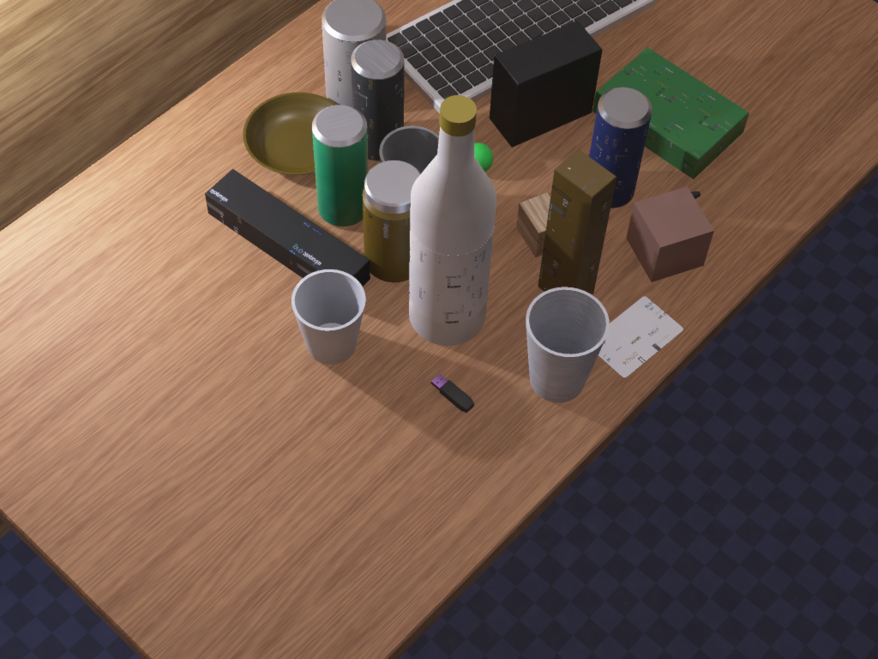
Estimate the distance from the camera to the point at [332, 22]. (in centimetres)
150

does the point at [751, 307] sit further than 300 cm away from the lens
no

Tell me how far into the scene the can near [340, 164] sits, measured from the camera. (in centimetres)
142

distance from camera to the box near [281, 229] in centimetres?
146

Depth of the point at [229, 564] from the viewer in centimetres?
130

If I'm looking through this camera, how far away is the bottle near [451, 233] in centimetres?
128

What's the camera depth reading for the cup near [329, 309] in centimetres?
142

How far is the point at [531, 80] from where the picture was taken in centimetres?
149

